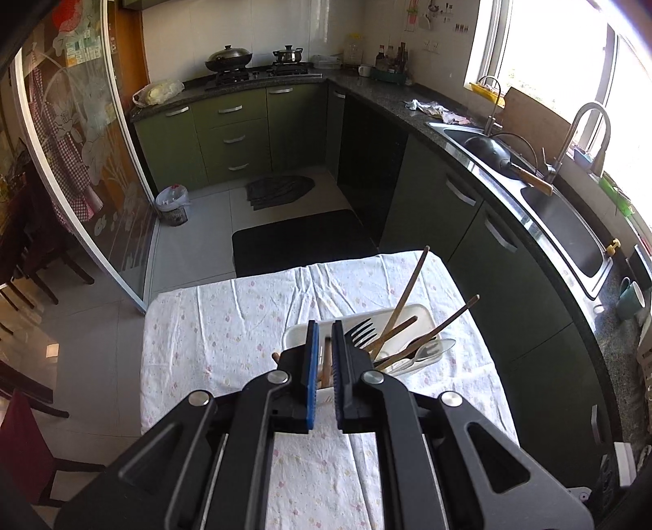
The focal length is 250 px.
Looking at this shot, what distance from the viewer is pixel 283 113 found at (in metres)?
1.410

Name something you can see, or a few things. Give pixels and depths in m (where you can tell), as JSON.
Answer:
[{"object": "caddy", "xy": [412, 312]}, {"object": "brown chopstick", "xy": [325, 367]}, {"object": "black floor mat", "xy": [302, 241], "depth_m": 1.460}, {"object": "sink", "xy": [558, 216]}, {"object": "glass sliding door", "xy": [82, 163]}, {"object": "black fork", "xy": [361, 328], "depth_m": 0.238}]

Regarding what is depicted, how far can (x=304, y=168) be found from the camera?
6.230 ft

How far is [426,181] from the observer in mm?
803

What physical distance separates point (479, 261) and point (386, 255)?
378mm

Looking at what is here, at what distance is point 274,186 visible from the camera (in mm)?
1774

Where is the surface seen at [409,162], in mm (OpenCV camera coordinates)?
(327, -401, 861)

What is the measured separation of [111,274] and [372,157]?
1346mm

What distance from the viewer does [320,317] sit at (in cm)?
40.1

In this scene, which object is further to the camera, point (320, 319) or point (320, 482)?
point (320, 319)

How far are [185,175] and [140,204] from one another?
401 millimetres

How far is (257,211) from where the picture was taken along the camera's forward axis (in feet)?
5.342

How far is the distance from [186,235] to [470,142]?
1.662m

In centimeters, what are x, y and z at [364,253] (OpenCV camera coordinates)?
(22.9, -8.0, 139.9)

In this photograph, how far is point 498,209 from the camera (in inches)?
20.72

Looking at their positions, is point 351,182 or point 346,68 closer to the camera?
point 351,182

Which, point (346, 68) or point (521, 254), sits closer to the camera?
point (521, 254)

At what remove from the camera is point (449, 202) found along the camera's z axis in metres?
0.718
